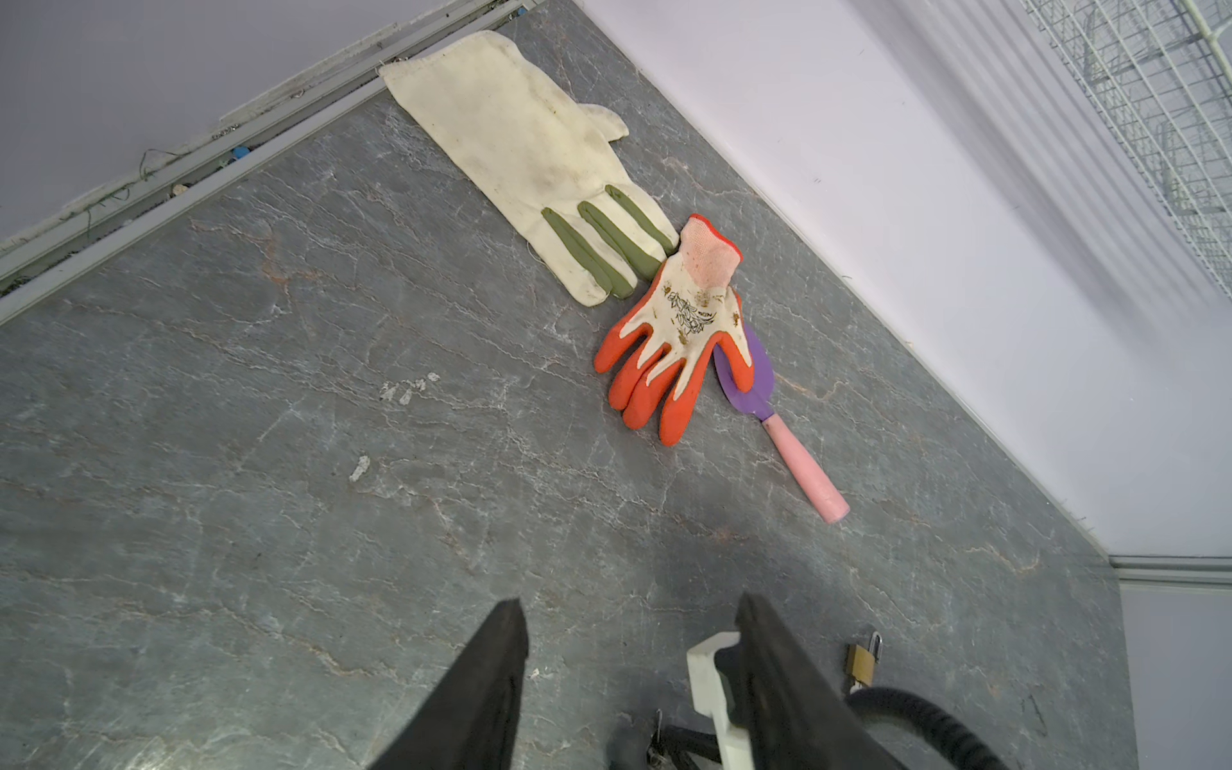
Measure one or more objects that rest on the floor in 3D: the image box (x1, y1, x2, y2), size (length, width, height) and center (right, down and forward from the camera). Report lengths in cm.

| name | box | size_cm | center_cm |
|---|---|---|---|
| cream and green glove | [379, 31, 679, 306] | [24.9, 16.5, 1.8] | [-5.0, -19.0, 38.9] |

